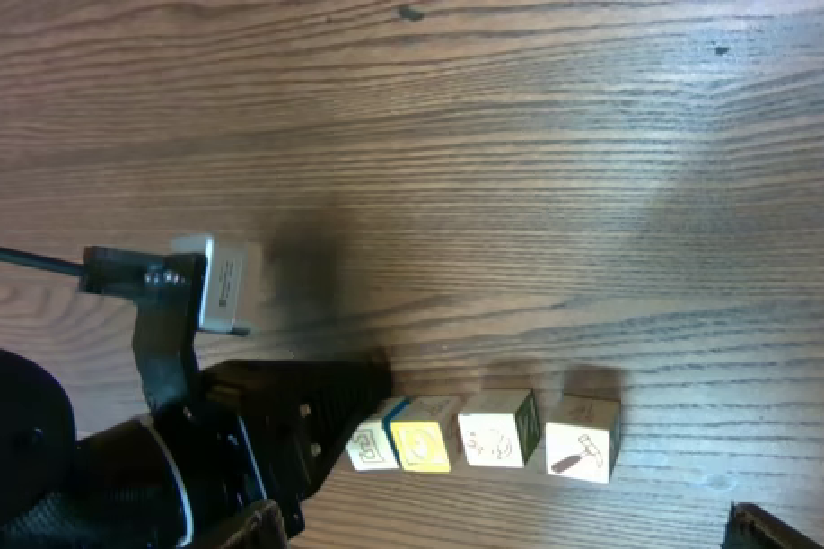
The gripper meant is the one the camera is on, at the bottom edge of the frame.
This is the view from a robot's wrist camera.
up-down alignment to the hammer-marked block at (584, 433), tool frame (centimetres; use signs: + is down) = 8.7
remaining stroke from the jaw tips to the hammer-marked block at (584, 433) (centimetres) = 15.1
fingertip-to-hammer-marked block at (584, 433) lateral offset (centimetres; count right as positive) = 3.7
